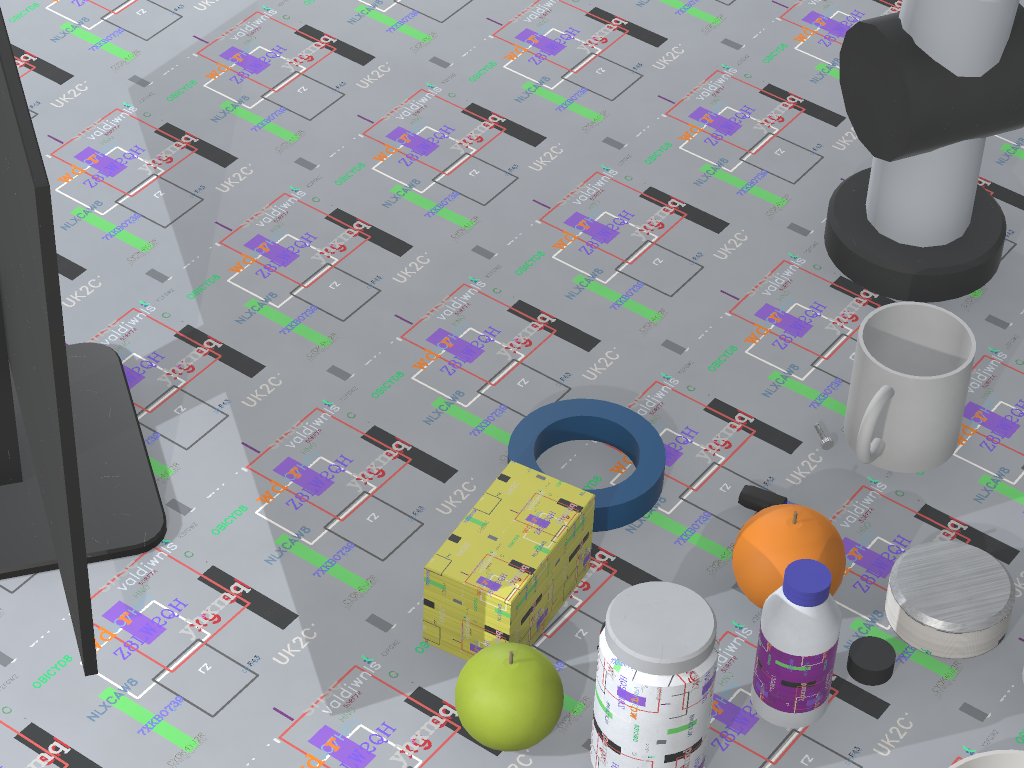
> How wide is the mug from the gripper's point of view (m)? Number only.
0.08
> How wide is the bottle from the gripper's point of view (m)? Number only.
0.05
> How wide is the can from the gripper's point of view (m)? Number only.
0.08
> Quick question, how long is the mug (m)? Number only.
0.12
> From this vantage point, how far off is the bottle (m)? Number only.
1.77
